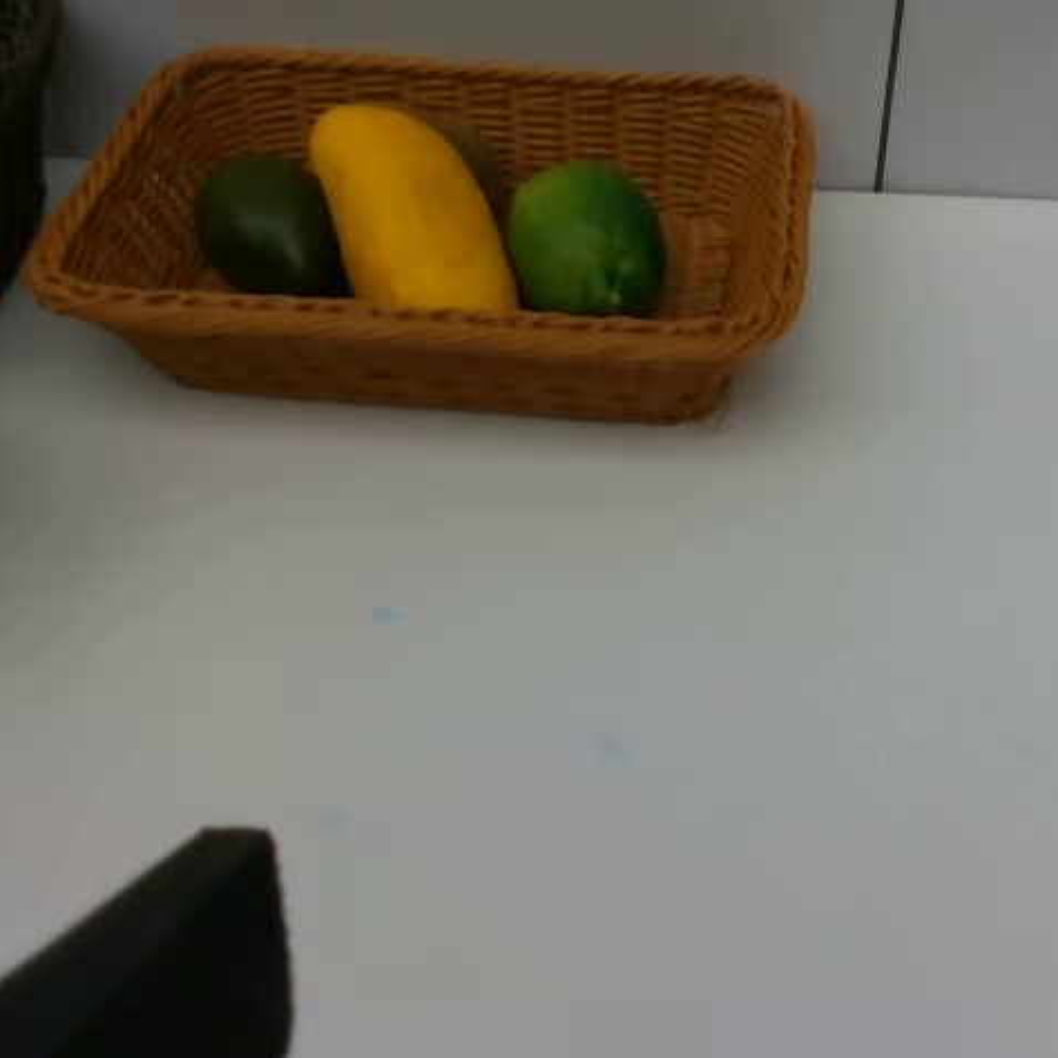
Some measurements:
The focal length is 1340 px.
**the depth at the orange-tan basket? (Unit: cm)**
51.4cm

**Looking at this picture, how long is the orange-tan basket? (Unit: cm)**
28.5cm

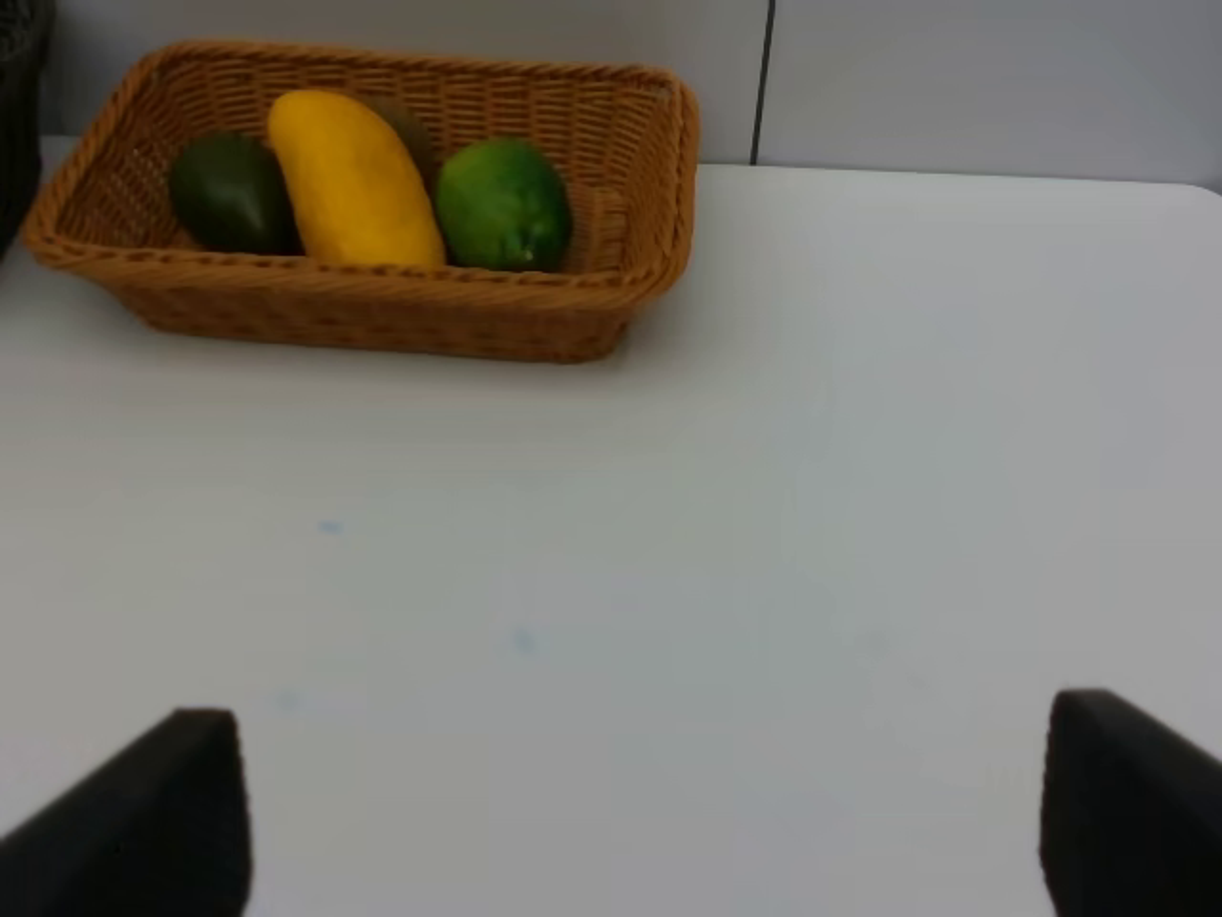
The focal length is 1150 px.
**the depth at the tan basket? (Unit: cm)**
51.2cm

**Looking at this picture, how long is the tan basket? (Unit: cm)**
28.5cm

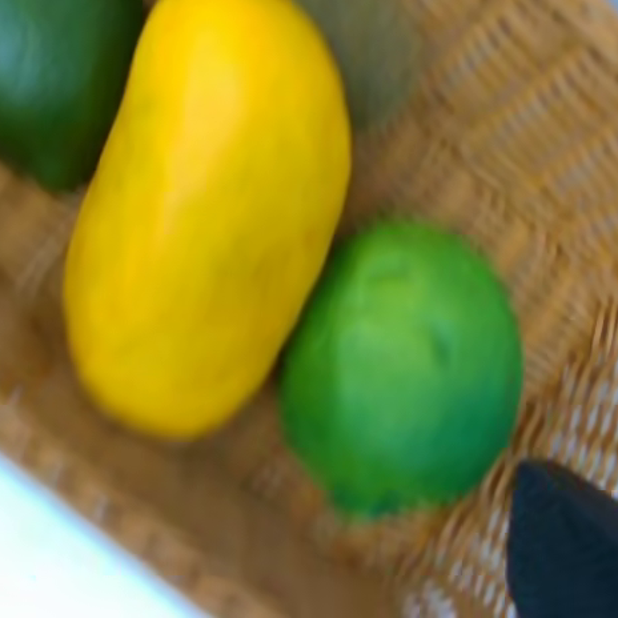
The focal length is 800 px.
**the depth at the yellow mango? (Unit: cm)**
18.4cm

